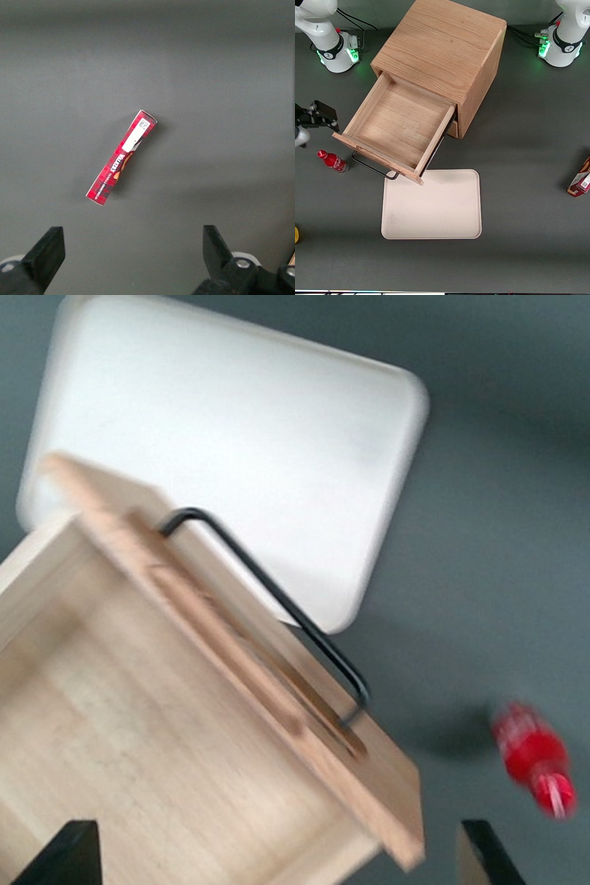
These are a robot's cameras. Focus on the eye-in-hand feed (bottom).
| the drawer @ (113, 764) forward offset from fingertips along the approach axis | 21 cm |
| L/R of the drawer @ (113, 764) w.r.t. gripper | Left |
